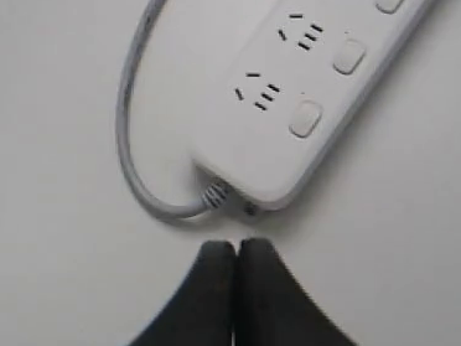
how far is the power strip off the gripper line vertically in the hand cam
Use mm.
4 millimeters up
Which side of the fingers is the power strip on, and how far over? Use mm.
47 millimeters to the right
Say the depth of the power strip. Use mm.
334 millimeters
